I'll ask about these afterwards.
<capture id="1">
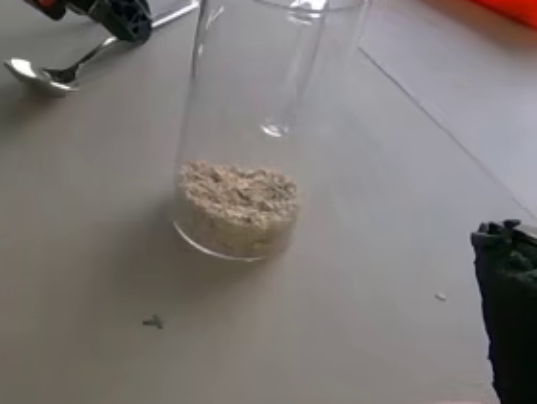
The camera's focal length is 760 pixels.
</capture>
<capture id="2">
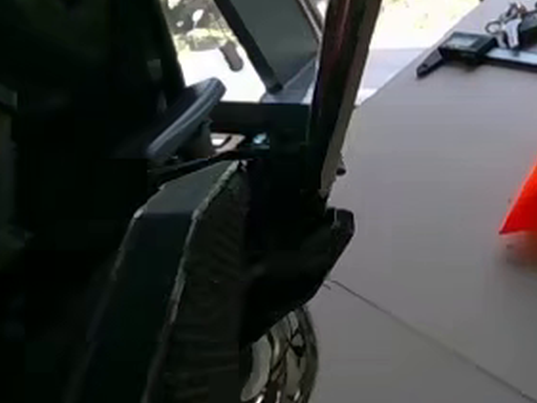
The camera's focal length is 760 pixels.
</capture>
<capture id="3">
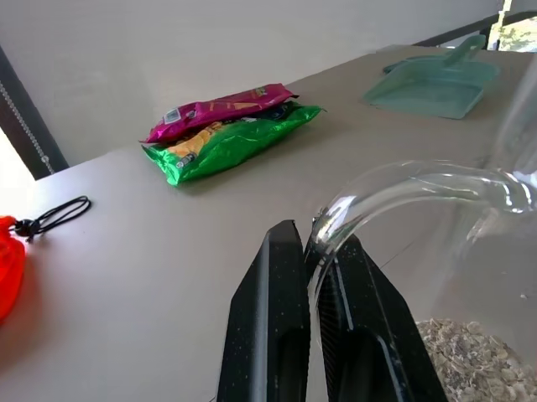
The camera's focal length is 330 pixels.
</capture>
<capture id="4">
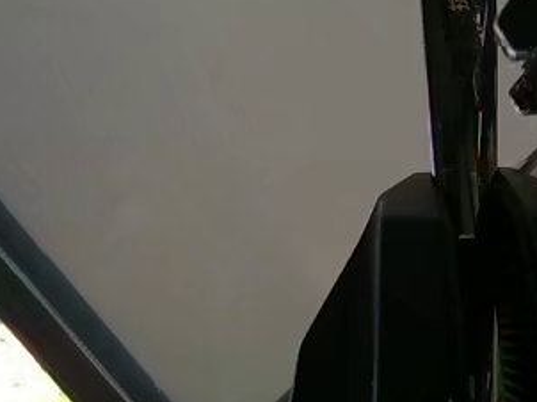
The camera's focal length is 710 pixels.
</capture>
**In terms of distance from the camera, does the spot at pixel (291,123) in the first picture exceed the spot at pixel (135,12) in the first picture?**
Nope.

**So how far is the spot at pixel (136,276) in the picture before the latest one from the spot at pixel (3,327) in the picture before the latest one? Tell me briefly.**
Around 9.9cm.

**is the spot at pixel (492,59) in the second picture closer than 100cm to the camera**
Yep.

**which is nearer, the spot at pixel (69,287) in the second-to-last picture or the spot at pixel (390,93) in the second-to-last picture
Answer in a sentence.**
Pretty sure it's the spot at pixel (69,287) in the second-to-last picture.

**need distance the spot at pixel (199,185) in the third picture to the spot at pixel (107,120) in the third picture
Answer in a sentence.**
It's about 34.4cm.

